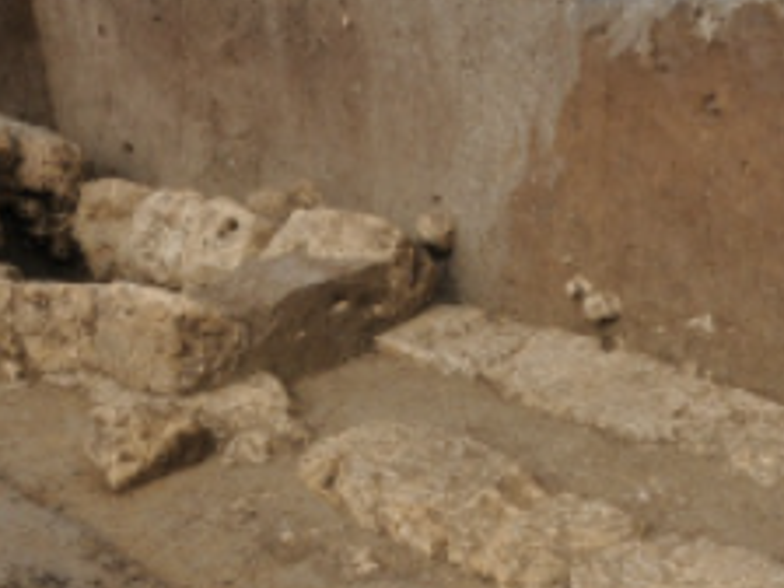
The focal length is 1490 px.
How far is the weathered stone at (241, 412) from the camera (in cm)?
478.1
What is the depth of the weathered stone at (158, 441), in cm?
448.4
